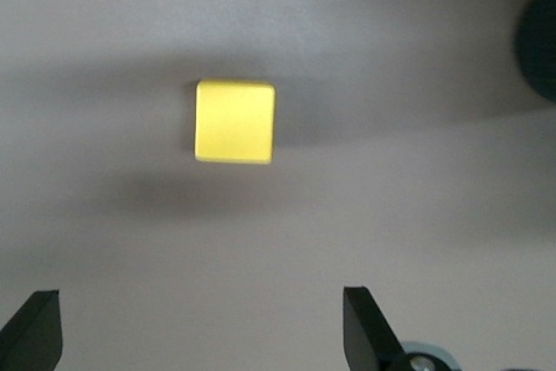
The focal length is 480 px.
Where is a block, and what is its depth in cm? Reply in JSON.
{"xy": [233, 122], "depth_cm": 30.7}
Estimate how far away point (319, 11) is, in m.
0.344
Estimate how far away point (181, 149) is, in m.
0.357
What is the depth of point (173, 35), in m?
0.345
